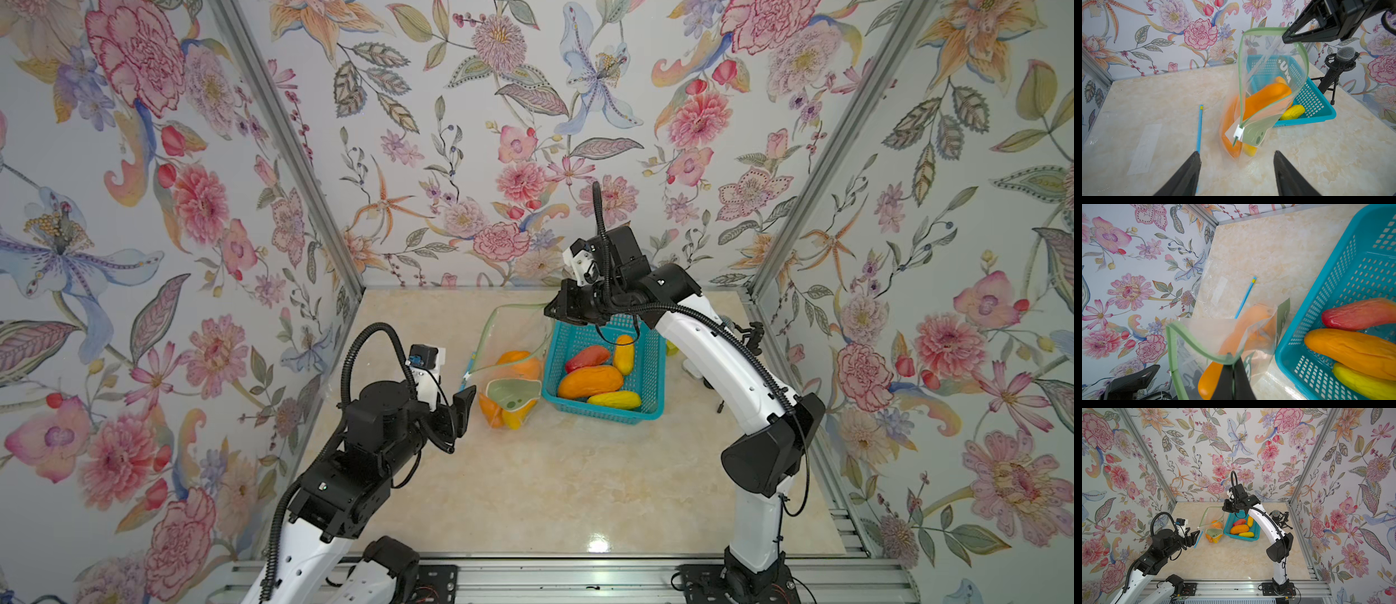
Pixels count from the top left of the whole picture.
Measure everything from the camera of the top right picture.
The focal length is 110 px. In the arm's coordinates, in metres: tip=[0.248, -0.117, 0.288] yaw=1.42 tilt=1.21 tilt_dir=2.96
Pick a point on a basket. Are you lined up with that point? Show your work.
Basket: at (1320, 116)
Spot straight below the gripper: (1227, 187)
Gap right in the image ≈ 0.273 m
Gap up in the image ≈ 0.156 m
Image right, in the arm's axes = (cos(yaw), sin(yaw)) = (cos(1.42), sin(1.42)) = (0.150, 0.989)
Image up, in the arm's axes = (-sin(yaw), cos(yaw)) = (-0.989, 0.150)
Move = gap right · image right + gap up · image up = 0.273 · (0.150, 0.989) + 0.156 · (-0.989, 0.150) = (-0.113, 0.293) m
Goal = tip + move = (0.248, -0.117) + (-0.113, 0.293) = (0.135, 0.176) m
Length of the move = √((-0.113)² + 0.293²) = 0.314 m
Lined up (within 0.02 m)? 0.314 ≥ 0.02, so no
